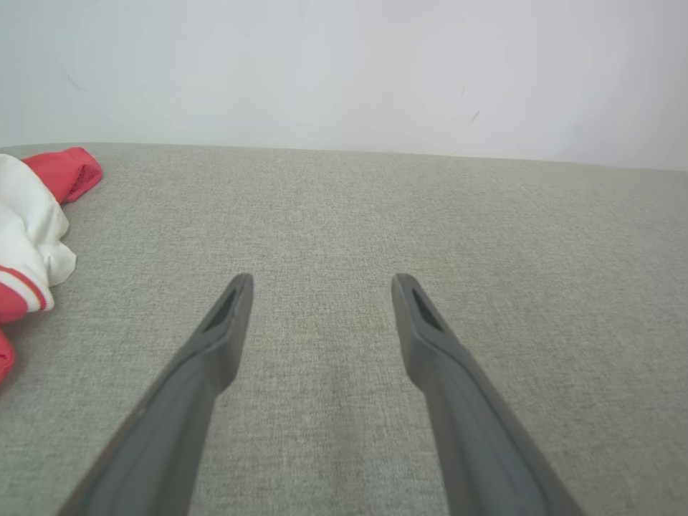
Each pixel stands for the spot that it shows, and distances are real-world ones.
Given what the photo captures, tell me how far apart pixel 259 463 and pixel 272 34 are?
461 mm

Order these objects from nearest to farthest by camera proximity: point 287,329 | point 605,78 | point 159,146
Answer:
1. point 287,329
2. point 159,146
3. point 605,78

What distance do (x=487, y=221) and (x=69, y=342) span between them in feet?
0.891

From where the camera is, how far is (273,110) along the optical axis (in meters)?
0.480

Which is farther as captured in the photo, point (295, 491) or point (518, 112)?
point (518, 112)

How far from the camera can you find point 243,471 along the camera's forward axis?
13.1 centimetres

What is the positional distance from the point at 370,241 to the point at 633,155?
0.633 m

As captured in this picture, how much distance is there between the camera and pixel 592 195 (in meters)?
0.339

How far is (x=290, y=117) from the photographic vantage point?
1.607 ft

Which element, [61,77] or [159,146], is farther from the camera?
[61,77]

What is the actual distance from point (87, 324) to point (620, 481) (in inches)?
9.78

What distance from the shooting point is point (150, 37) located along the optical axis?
0.400m

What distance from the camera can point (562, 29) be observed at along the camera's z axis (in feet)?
1.531

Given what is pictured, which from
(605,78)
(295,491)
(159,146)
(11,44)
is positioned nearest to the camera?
(295,491)

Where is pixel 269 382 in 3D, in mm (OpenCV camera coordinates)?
(-33, 55, 155)

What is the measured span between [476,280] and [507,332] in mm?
37

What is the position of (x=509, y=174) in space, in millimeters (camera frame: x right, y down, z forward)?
(164, -84, 360)

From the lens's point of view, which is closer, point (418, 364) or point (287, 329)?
point (418, 364)

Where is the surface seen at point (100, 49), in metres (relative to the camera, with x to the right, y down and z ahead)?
(-0.302, -0.260, 0.398)

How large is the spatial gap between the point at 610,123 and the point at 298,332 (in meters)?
0.647

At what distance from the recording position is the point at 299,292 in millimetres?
194

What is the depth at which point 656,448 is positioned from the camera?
0.162m

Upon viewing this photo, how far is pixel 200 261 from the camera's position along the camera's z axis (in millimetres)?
202
